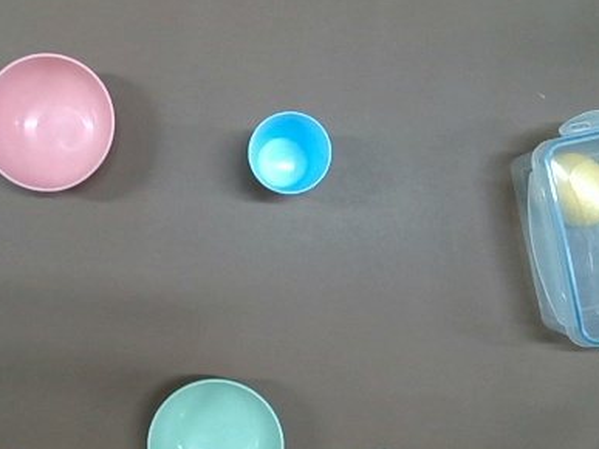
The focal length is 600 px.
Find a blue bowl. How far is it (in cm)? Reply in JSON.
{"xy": [290, 150], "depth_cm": 62.4}
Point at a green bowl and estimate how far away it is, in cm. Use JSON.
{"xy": [214, 437], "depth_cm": 62.9}
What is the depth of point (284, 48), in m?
0.632
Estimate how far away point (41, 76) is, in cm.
60.0
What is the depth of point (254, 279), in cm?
63.5
